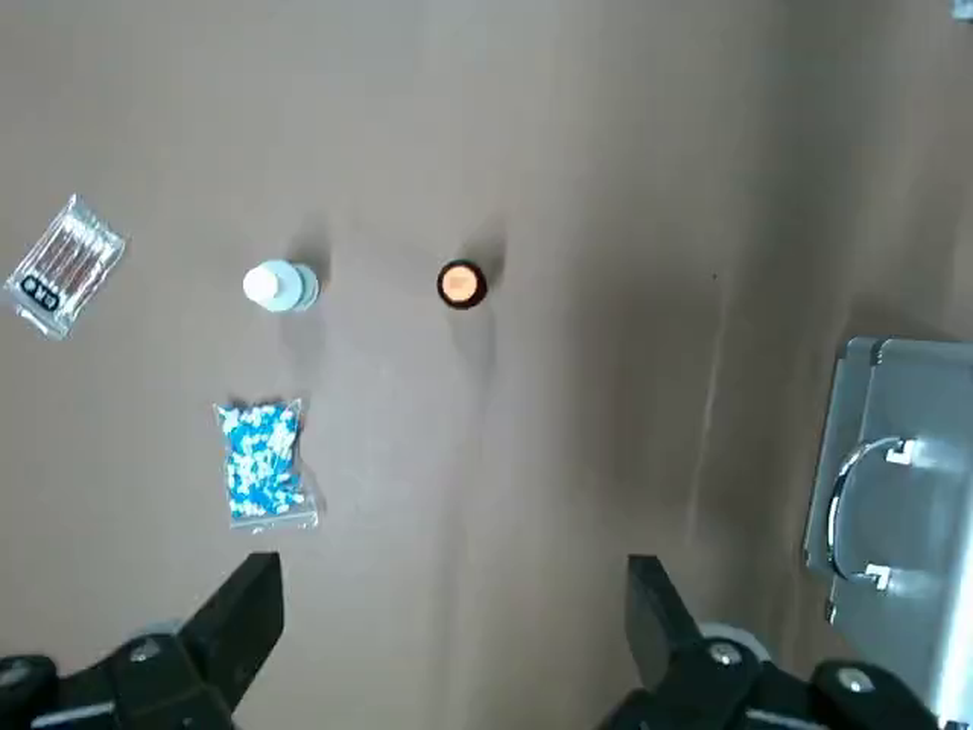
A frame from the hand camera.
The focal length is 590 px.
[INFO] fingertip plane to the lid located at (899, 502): 27 cm
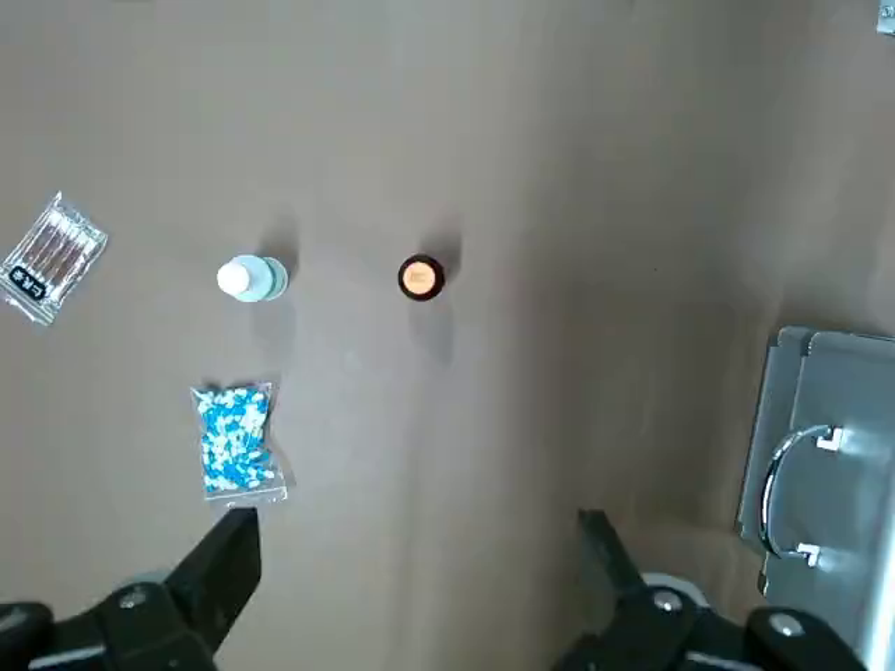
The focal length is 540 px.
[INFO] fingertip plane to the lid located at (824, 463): 27 cm
